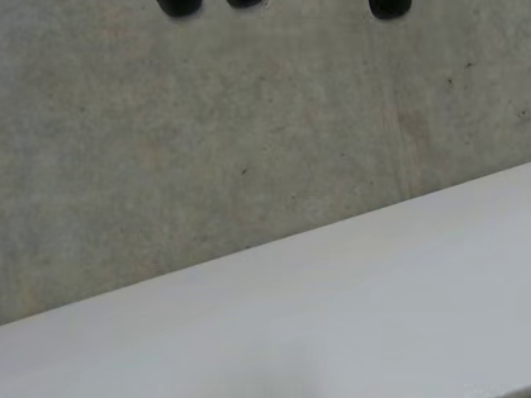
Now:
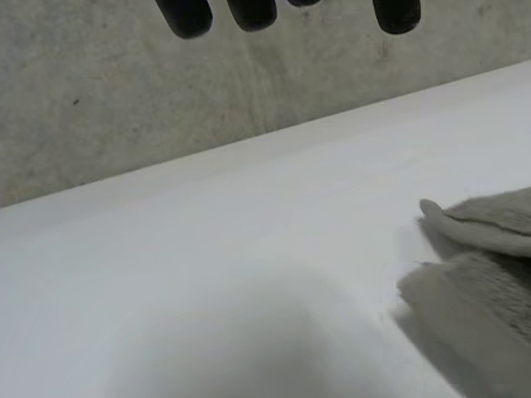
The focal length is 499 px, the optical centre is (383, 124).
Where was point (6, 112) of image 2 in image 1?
[188, 181]
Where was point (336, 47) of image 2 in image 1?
[478, 112]
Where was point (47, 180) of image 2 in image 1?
[218, 244]
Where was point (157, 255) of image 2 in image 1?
[362, 346]
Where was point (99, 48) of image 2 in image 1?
[265, 121]
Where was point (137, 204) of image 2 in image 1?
[313, 278]
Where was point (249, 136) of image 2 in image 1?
[395, 201]
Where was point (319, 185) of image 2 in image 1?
[503, 272]
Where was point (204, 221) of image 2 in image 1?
[395, 307]
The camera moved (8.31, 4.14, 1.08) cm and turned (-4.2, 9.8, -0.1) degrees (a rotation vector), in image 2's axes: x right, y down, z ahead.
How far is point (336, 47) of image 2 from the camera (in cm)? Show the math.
In image 1: (478, 112)
Lens distortion: small
With the camera's turn undone = (478, 112) rotated by (4.2, -9.8, 0.1) degrees = (392, 76)
Parallax in x = 392 − 336 = 56 px
Pixels from centre = 392 − 383 = 9 px
Depth = (focal length × move right − pixels from centre × move ahead) / parallax = (499 × 8.31 − 9 × 1.08) / 56 = (4146.69 − 9.72) / 56 = 4136.97 / 56 = 73.9 cm
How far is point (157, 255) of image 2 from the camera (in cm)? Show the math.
In image 1: (362, 346)
Lens distortion: small
With the camera's turn undone = (362, 346) rotated by (4.2, -9.8, 0.1) degrees = (277, 308)
Parallax in x = 277 − 157 = 120 px
Pixels from centre = 277 − 383 = -106 px
Depth = (focal length × move right − pixels from centre × move ahead) / parallax = (499 × 8.31 − (-106) × 1.08) / 120 = (4146.69 − (-114.48)) / 120 = 4261.17 / 120 = 35.5 cm
